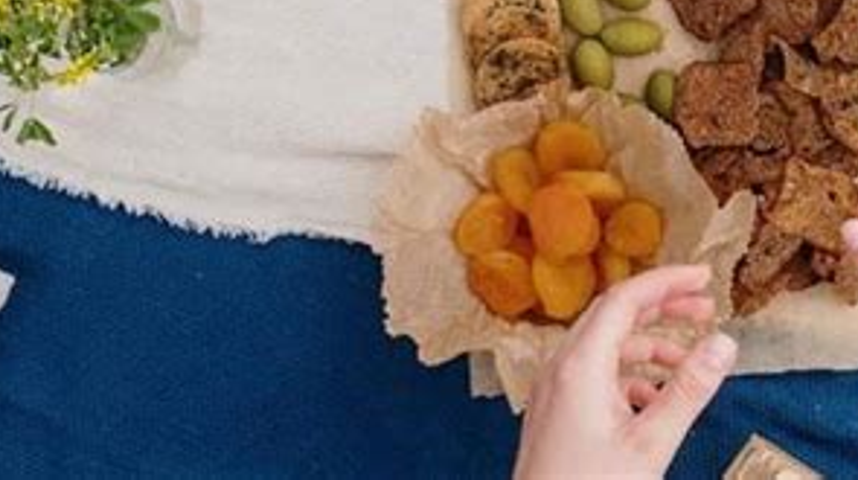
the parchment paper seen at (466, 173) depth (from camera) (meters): 1.543
